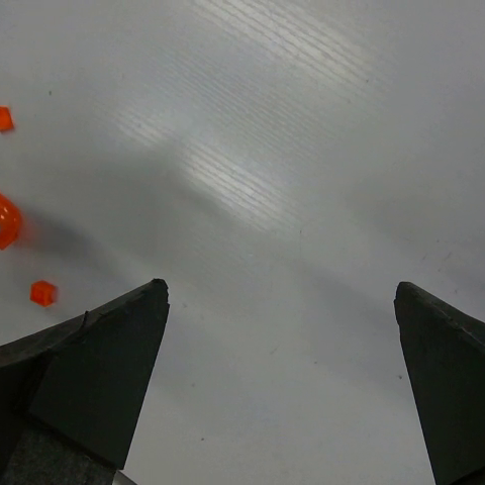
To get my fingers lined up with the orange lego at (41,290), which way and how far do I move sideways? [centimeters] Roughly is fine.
Left by 21 centimeters.

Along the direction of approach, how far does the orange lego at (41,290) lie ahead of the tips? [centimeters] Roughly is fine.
Around 10 centimeters.

